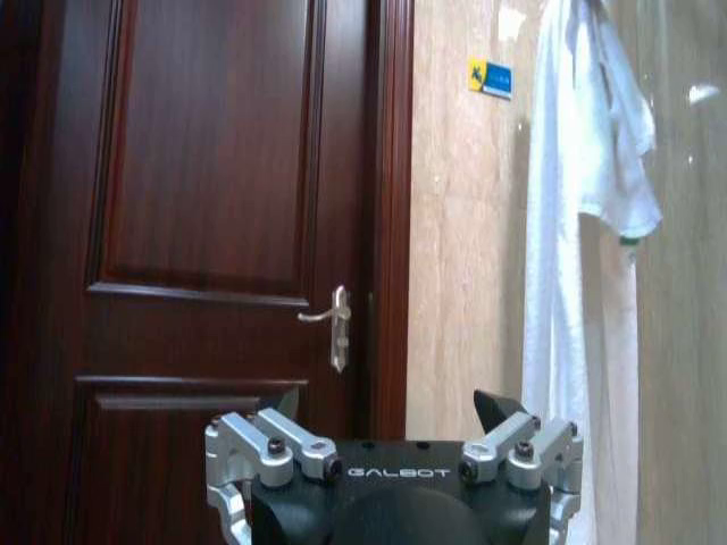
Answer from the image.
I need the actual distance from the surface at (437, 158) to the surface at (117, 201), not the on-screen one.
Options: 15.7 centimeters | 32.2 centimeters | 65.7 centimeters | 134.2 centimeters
65.7 centimeters

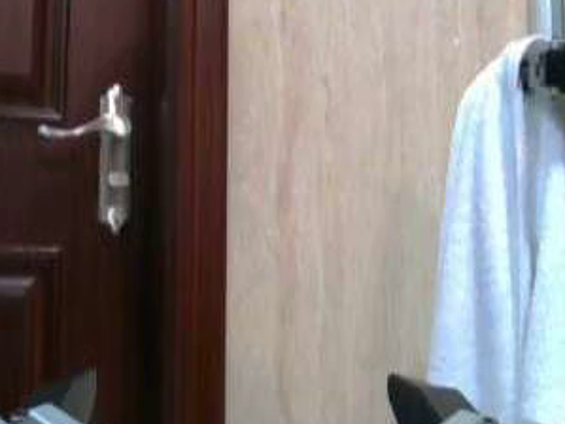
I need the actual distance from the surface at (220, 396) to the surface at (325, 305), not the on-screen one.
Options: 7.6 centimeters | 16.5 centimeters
16.5 centimeters

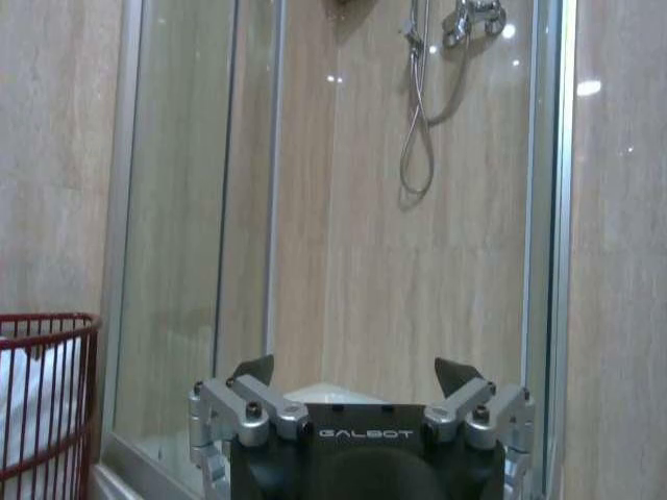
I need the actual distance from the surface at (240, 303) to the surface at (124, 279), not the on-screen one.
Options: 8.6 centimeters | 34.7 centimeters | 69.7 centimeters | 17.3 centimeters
34.7 centimeters

